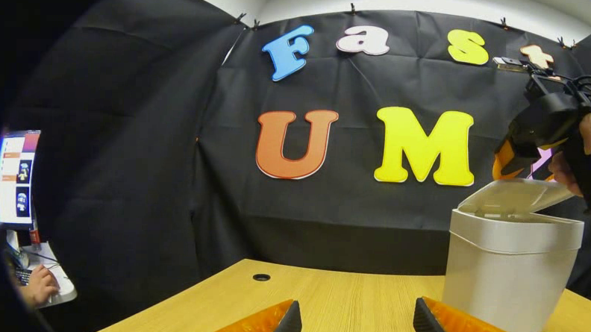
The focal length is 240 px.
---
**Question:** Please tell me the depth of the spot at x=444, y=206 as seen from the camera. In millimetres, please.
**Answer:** 626mm

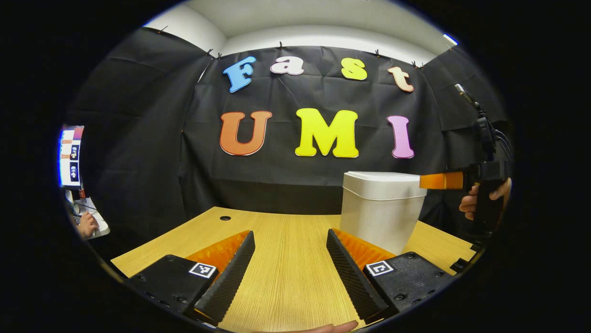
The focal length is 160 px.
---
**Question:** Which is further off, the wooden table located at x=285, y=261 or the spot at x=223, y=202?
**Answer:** the spot at x=223, y=202

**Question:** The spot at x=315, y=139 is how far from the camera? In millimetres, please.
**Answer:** 772mm

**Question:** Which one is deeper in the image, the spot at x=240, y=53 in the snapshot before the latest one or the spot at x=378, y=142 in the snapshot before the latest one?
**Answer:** the spot at x=240, y=53 in the snapshot before the latest one

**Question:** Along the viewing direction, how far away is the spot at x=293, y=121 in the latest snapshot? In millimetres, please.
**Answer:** 783mm

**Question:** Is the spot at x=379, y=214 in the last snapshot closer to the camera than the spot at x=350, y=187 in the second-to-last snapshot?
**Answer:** yes

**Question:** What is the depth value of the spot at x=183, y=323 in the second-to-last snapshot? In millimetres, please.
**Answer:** 330mm

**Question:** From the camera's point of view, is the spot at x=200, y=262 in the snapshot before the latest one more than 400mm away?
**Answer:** yes

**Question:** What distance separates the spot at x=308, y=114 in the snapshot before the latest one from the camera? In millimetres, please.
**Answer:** 856mm

